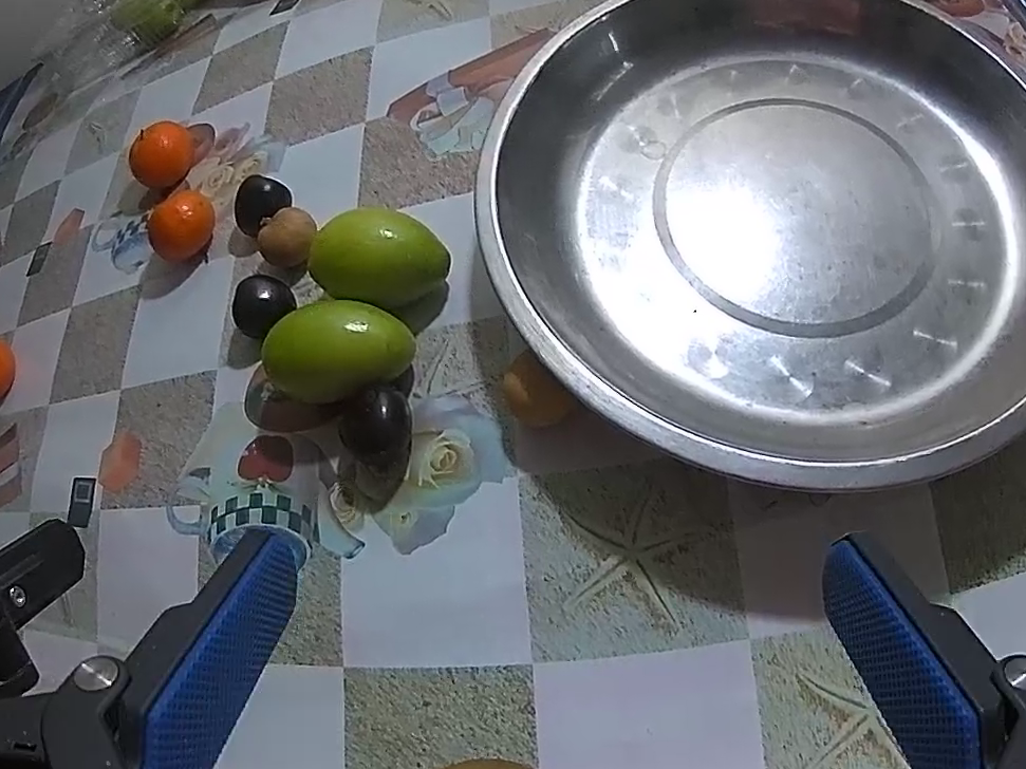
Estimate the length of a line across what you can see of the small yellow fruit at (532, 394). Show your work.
True size ≈ 2.4 cm
Edge pixels: (507, 368), (559, 423)
Apparent size = sqrt((559 - 507)^2 + (423 - 368)^2) = 76 px
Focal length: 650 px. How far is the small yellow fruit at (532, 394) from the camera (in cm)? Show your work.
Distance = focal length * true size / apparent size = 650 * 2.4 / 76 = 20.5 cm
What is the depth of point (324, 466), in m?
0.226
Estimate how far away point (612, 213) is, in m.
0.244
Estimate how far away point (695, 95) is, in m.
0.262
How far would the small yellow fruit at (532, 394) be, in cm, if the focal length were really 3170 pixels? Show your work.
Distance = focal length * true size / apparent size = 3170 * 2.4 / 76 = 100.1 cm
